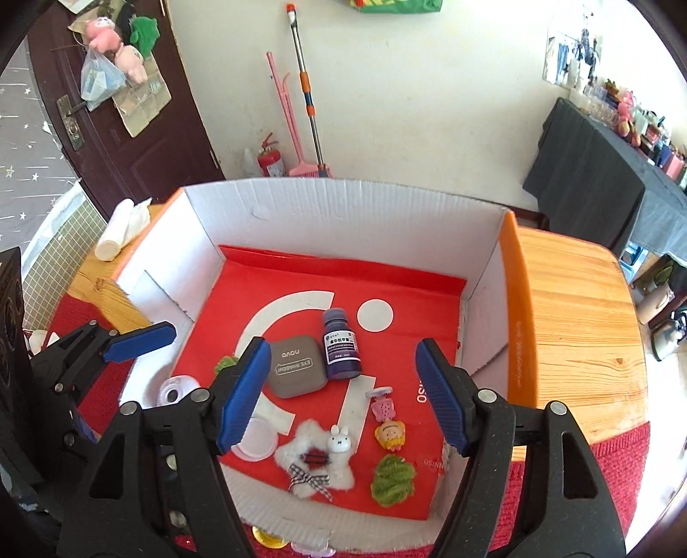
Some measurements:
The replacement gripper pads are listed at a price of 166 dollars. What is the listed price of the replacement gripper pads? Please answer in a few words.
166 dollars
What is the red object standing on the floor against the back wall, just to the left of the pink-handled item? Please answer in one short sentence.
It is a fire extinguisher.
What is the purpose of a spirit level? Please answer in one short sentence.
A spirit level shows whether a surface is horizontal or vertical.
Estimate depth: the white furry rabbit clip at (320,462). In centimeters, please. Digits only.
15.1
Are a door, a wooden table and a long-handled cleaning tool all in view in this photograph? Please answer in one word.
Yes
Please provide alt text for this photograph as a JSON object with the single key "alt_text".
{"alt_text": "A black and blue robotic gripper above an open, red-lined cardboard box holding a bottle, a grey case and small decorative items on a wooden table."}
